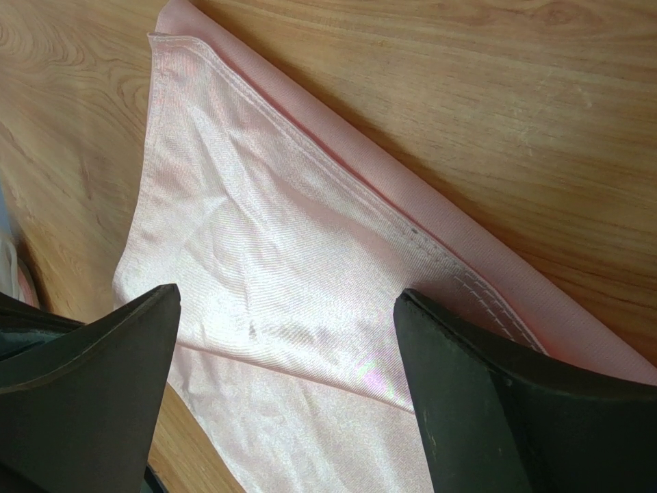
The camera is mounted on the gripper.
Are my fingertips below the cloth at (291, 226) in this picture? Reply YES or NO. YES
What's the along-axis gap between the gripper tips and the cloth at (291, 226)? 39 millimeters
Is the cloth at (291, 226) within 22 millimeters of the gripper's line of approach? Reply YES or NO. YES
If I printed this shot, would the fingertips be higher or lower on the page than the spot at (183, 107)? lower
